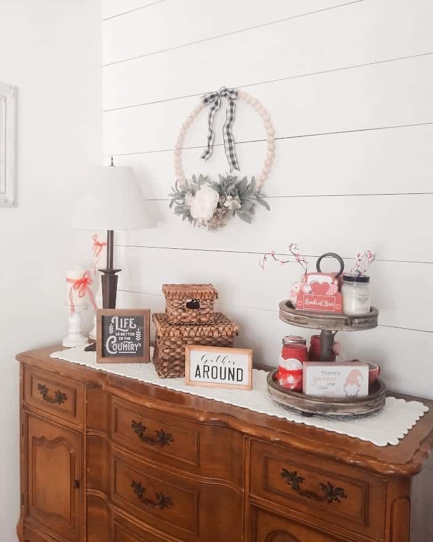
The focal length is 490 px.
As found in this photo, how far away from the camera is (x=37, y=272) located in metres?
2.01

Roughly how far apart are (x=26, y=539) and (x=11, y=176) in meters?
1.41

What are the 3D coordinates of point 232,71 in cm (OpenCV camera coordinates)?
(6, -73, 181)

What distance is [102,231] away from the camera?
7.35ft

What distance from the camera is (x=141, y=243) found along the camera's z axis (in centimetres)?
215

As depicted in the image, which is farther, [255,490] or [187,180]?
[187,180]

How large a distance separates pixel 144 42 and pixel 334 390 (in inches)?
63.6

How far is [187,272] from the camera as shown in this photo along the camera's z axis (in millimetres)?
2006

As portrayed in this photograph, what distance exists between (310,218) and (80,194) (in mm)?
1045

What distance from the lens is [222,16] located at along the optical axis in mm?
1827

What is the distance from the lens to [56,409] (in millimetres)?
1766

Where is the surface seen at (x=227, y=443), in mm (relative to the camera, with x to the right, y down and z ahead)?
(31, 463, 1328)

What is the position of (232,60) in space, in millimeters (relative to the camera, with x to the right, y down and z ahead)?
(60, -772, 1812)

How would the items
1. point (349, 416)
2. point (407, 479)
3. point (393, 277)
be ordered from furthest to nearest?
point (393, 277)
point (349, 416)
point (407, 479)

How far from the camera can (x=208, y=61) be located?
6.16 feet

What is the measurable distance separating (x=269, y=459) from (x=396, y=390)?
0.55m

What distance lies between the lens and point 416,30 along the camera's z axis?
1441mm

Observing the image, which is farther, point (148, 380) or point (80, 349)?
point (80, 349)

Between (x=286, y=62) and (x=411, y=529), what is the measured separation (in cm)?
154

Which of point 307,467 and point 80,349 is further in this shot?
point 80,349

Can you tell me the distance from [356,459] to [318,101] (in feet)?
3.65

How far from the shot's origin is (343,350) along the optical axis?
1.51 meters

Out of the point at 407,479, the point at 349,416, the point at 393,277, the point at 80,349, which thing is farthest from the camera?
the point at 80,349
